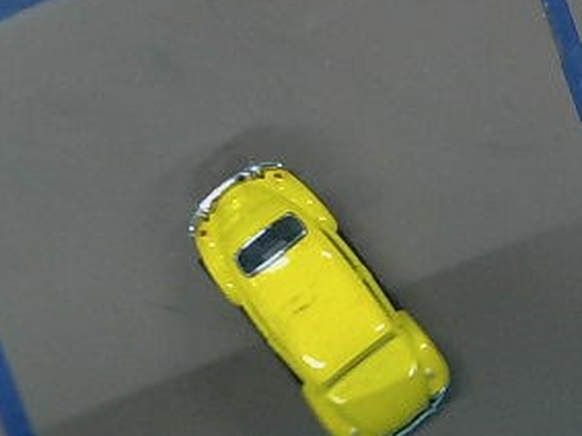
The true width of the car is 4.3 centimetres.
The estimated depth of the car from the camera is 33.0 centimetres.
From one end to the other, the car is roughly 11.3 centimetres.
